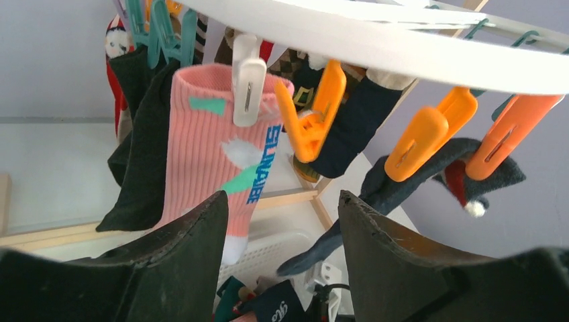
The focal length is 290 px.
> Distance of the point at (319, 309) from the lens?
15.6 inches
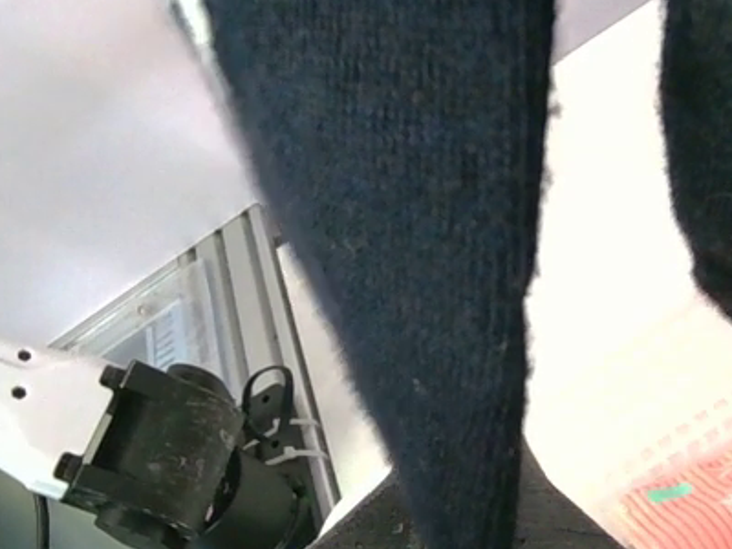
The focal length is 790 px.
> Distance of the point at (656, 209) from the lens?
18.9 inches
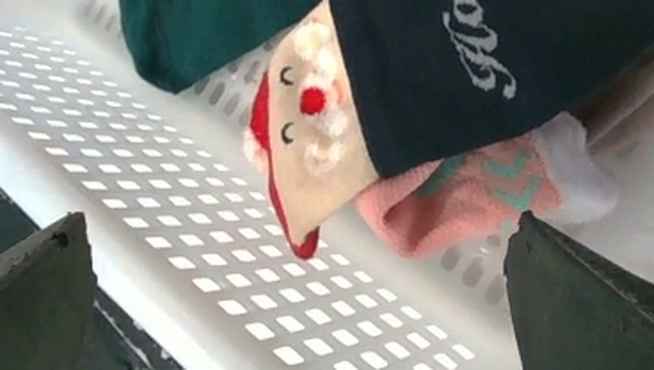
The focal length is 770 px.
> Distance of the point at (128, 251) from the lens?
7.9 inches
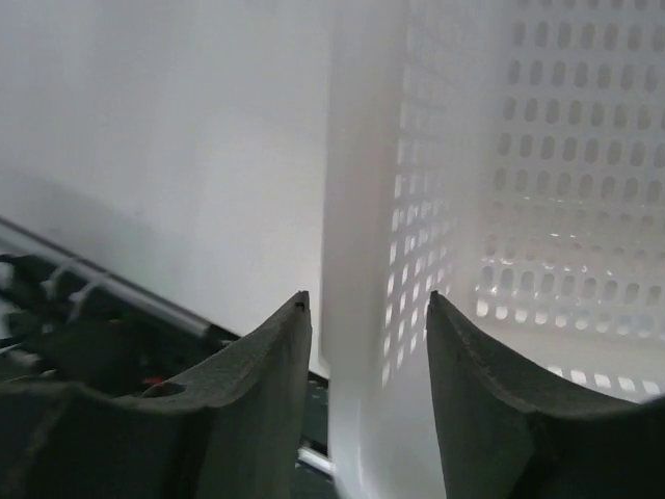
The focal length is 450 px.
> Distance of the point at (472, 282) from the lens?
9.4 inches
